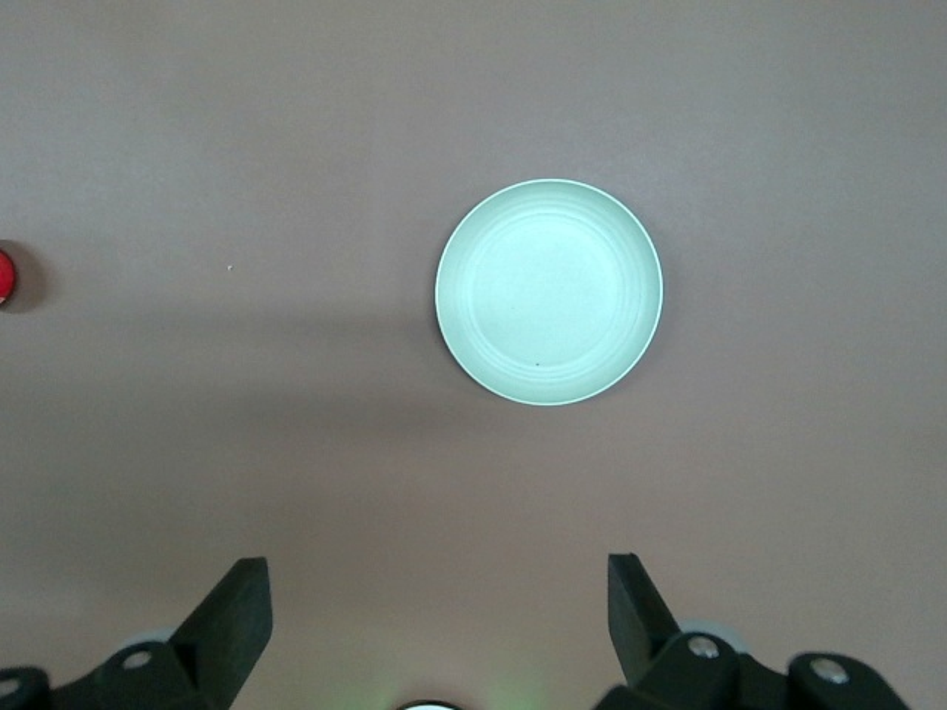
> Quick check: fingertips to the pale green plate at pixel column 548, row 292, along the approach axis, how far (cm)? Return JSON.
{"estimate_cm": 43.4}
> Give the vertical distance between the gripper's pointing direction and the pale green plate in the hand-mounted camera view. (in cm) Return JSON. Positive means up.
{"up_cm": 7.7}
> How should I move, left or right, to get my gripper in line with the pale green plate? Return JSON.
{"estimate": "right"}
